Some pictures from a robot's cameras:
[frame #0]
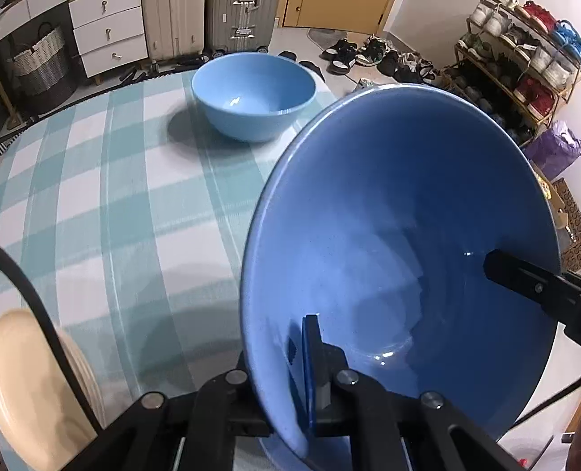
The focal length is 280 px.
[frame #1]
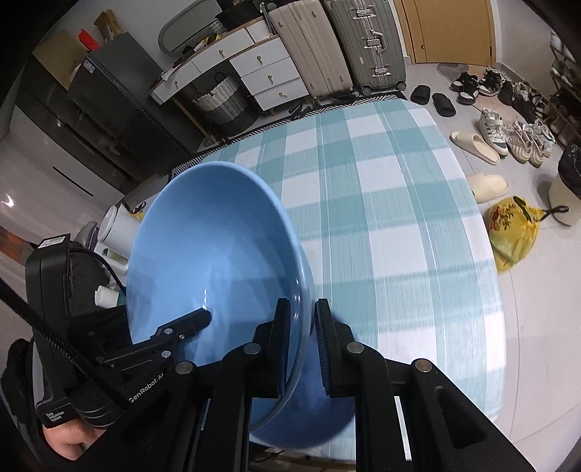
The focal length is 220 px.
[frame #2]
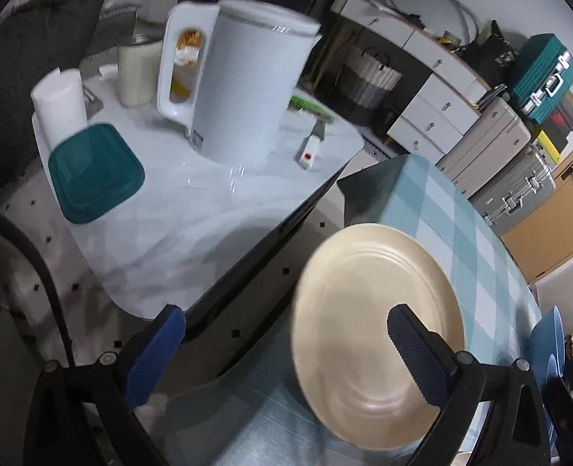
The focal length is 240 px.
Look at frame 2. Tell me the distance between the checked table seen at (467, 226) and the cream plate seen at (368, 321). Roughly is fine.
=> 33 cm
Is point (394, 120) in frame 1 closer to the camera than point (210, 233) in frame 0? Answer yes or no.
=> no
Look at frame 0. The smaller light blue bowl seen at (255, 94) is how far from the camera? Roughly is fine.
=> 40 cm
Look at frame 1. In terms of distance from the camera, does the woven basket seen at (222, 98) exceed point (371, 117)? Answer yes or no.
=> yes
